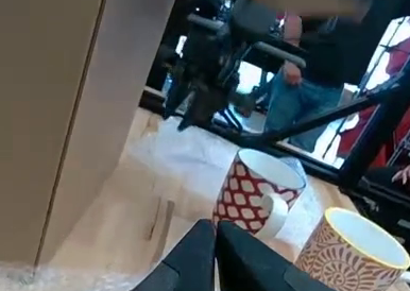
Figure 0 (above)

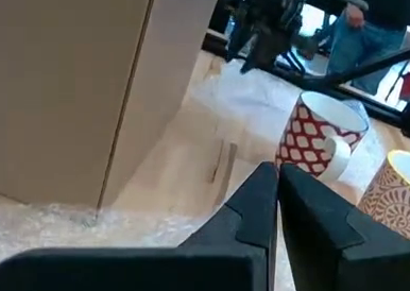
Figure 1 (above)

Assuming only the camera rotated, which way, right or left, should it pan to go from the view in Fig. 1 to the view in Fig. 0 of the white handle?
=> right
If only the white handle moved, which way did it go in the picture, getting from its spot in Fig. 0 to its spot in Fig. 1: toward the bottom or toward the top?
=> toward the top
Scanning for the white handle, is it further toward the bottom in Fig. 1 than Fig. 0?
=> no
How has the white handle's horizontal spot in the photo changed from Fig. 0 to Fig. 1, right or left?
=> right
